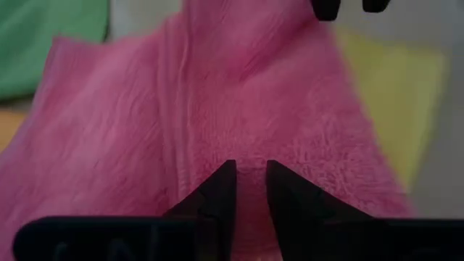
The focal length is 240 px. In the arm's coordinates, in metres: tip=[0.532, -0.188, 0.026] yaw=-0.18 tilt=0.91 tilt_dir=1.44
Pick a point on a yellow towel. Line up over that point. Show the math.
Yellow towel: at (396, 71)
Where the gripper would land: (255, 174)
Offset right in the picture: about 0.096 m
Offset up in the picture: about 0.073 m
Picture right, in the arm's axes = (cos(yaw), sin(yaw)) = (cos(-0.18), sin(-0.18)) = (0.984, -0.179)
Picture up, in the arm's axes = (-sin(yaw), cos(yaw)) = (0.179, 0.984)
Move = offset right * picture right + offset up * picture up = 0.096 * (0.984, -0.179) + 0.073 * (0.179, 0.984) = (0.108, 0.055) m
New position = tip + move = (0.532, -0.188) + (0.108, 0.055) = (0.640, -0.133) m
Length of the move = sqrt(0.108^2 + 0.055^2) = 0.121 m
Already lined up (within 0.02 m)? 0.121 >= 0.02, so no
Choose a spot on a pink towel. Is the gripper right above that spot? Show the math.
Pink towel: at (212, 91)
Where the gripper would land: (255, 174)
Offset right in the picture: about -0.022 m
Offset up in the picture: about 0.048 m
Picture right, in the arm's axes = (cos(yaw), sin(yaw)) = (cos(-0.18), sin(-0.18)) = (0.984, -0.179)
Picture up, in the arm's axes = (-sin(yaw), cos(yaw)) = (0.179, 0.984)
Move = offset right * picture right + offset up * picture up = -0.022 * (0.984, -0.179) + 0.048 * (0.179, 0.984) = (-0.013, 0.051) m
New position = tip + move = (0.532, -0.188) + (-0.013, 0.051) = (0.519, -0.137) m
Length of the move = sqrt((-0.013)^2 + 0.051^2) = 0.053 m
Lined up (within 0.02 m)? 0.053 >= 0.02, so no
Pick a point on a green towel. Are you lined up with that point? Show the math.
Green towel: at (36, 20)
Where the gripper would land: (255, 174)
Offset right in the picture: about -0.179 m
Offset up in the picture: about 0.143 m
Picture right, in the arm's axes = (cos(yaw), sin(yaw)) = (cos(-0.18), sin(-0.18)) = (0.984, -0.179)
Picture up, in the arm's axes = (-sin(yaw), cos(yaw)) = (0.179, 0.984)
Move = offset right * picture right + offset up * picture up = -0.179 * (0.984, -0.179) + 0.143 * (0.179, 0.984) = (-0.151, 0.173) m
New position = tip + move = (0.532, -0.188) + (-0.151, 0.173) = (0.381, -0.015) m
Length of the move = sqrt((-0.151)^2 + 0.173^2) = 0.230 m
Lined up (within 0.02 m)? 0.230 >= 0.02, so no
